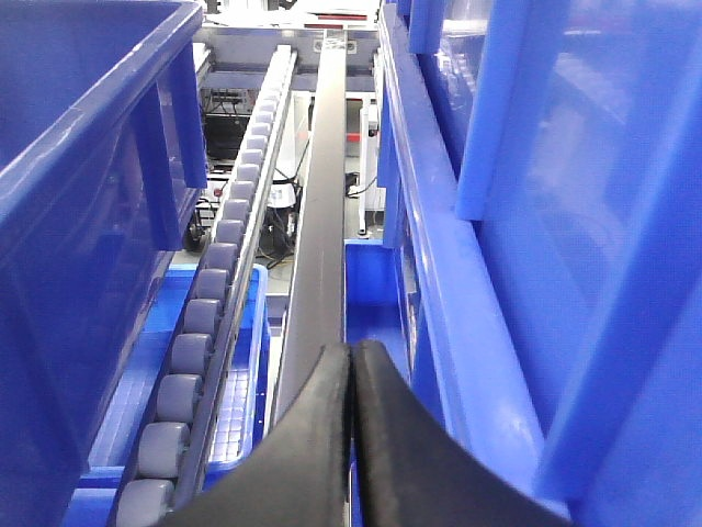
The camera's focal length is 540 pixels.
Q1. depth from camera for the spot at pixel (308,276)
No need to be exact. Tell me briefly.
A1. Around 42 centimeters.

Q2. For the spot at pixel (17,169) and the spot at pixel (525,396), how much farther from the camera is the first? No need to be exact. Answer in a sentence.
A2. My estimate is 8 centimeters.

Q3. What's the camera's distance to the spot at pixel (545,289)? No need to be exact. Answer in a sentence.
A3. The depth is 13 centimeters.

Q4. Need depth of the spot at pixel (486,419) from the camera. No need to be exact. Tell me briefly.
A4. Somewhere near 12 centimeters.

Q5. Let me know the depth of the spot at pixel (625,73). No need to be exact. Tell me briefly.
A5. Looks like 10 centimeters.

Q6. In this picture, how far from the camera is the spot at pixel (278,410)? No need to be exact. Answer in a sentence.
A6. I'd say 32 centimeters.

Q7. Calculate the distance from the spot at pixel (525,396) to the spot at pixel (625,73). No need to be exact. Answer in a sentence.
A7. It's about 7 centimeters.

